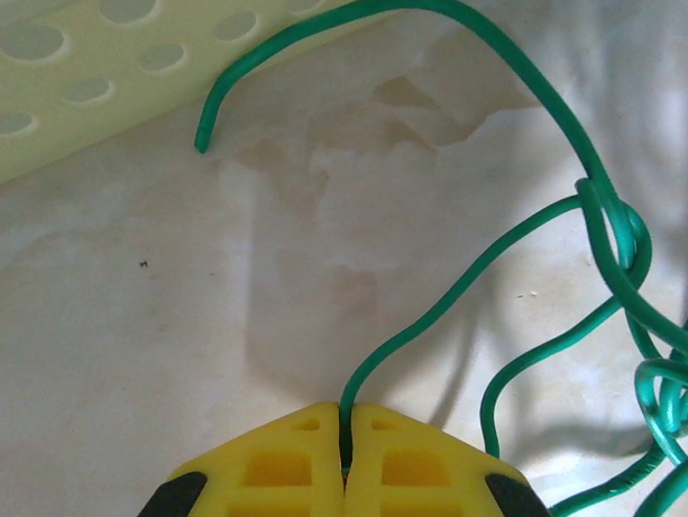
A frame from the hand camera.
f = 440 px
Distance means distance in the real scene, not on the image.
distance from the point at (414, 148) to the point at (450, 456) is roughly 6.9 centimeters
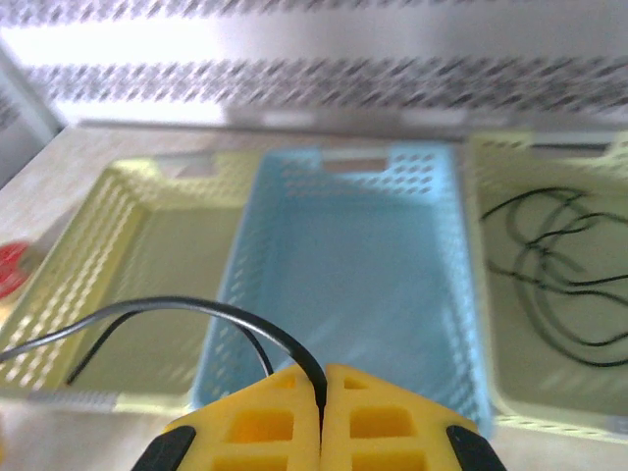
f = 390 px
distance from the point at (43, 330) to the point at (187, 249) is roughly 17.0 centimeters
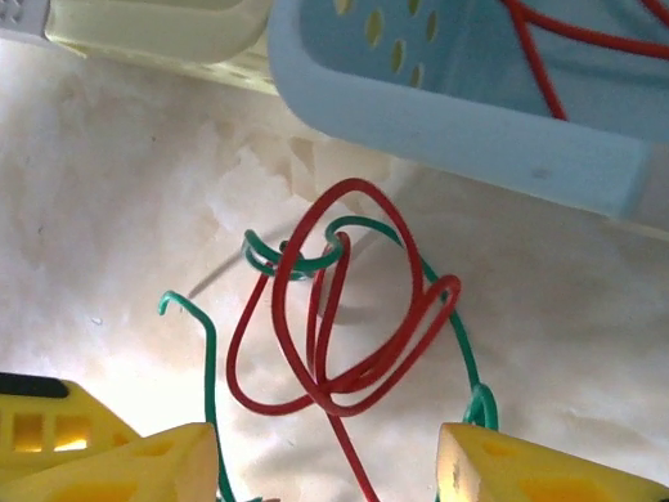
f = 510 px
distance from the point at (463, 223) to the point at (337, 393) is roughly 7.0 centimeters
